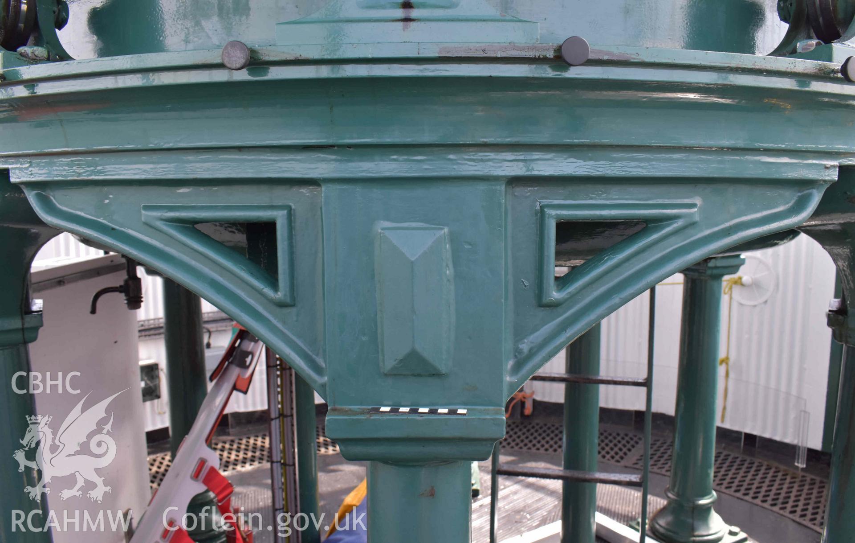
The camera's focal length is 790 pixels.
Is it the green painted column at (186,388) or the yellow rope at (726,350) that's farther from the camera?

yellow rope

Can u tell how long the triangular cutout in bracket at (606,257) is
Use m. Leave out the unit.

0.19

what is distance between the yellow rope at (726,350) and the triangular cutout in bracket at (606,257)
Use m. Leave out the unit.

1.57

